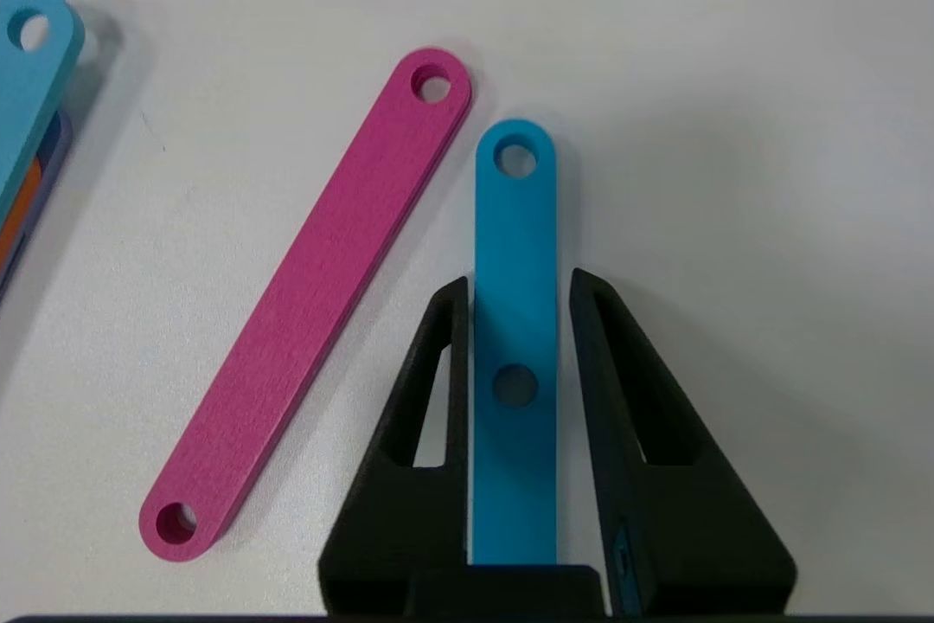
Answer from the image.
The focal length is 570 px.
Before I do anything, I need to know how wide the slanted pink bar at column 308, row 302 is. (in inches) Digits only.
0.7
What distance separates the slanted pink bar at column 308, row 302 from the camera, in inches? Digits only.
4.9
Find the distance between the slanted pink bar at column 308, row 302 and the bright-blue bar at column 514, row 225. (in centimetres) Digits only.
4.8
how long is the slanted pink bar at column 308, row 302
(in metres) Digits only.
0.127
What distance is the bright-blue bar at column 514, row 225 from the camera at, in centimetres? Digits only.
12.3
